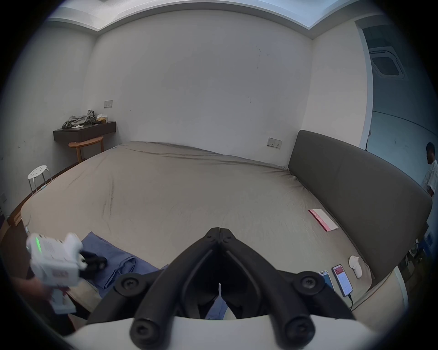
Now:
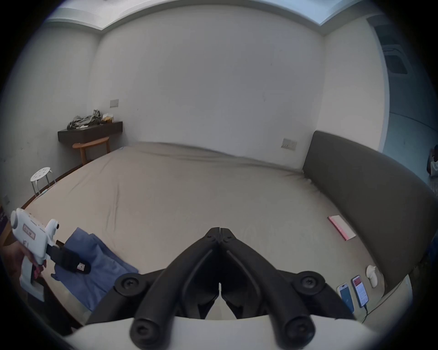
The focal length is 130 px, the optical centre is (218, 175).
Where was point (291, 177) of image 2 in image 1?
[275, 173]
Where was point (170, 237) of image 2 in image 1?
[158, 222]
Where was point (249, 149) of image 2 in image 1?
[235, 147]
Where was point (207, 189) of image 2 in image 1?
[193, 184]
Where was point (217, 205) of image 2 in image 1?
[201, 196]
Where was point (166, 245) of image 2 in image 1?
[155, 229]
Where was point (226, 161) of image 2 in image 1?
[213, 159]
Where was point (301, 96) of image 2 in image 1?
[286, 97]
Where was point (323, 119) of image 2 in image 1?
[308, 119]
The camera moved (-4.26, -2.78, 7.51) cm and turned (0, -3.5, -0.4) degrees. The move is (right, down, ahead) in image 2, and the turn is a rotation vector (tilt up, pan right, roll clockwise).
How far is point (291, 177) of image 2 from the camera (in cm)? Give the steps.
In image 1: (275, 173)
Lens distortion: too large to triangulate
Estimated depth ≈ 109.5 cm
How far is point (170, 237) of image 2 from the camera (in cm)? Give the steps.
In image 1: (158, 222)
Lens distortion: too large to triangulate
Estimated depth ≈ 39.3 cm
